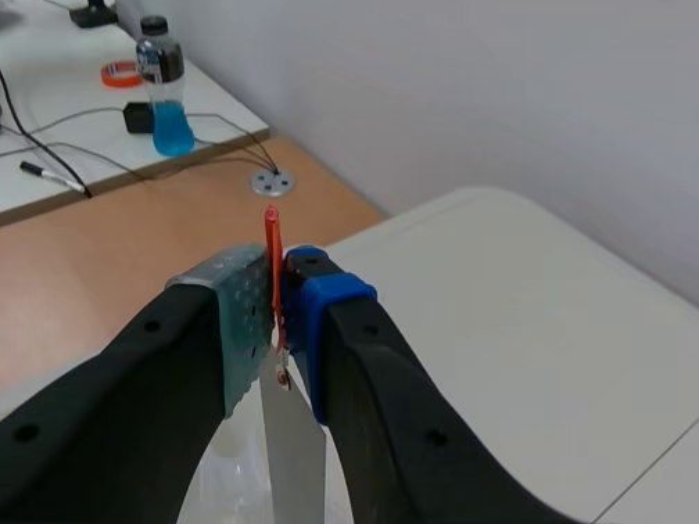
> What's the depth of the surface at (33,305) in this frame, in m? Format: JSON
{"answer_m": 0.683}
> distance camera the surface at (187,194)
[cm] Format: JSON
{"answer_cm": 86.9}
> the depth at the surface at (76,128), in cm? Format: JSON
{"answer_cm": 96.7}
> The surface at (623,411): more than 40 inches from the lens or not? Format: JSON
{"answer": false}
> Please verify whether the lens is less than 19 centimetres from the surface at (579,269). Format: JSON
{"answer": false}
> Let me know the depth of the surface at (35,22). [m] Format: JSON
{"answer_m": 1.302}
